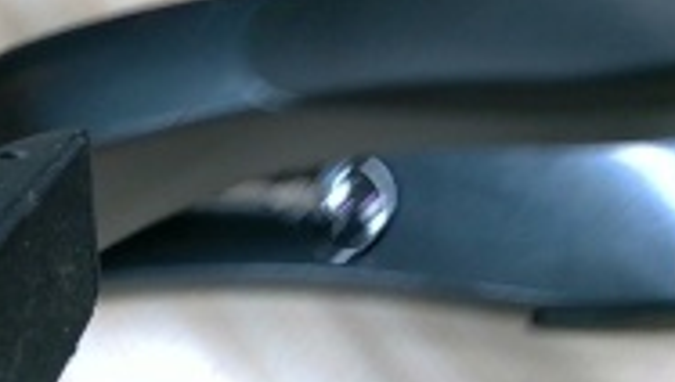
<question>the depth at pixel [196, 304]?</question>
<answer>22.3 centimeters from the camera.</answer>
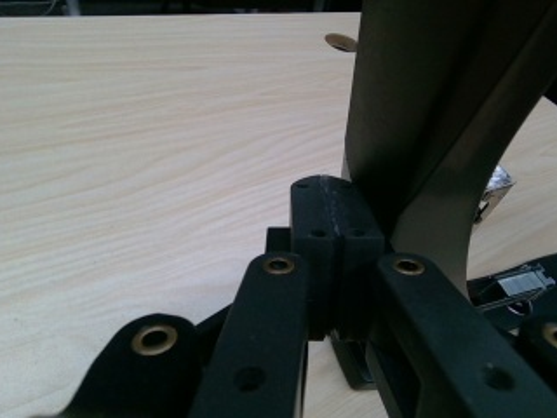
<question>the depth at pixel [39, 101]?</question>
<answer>31.0 centimeters from the camera.</answer>
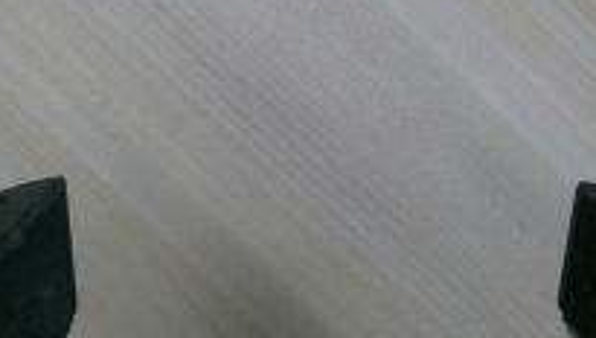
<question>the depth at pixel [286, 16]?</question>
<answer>15.8 centimeters from the camera.</answer>
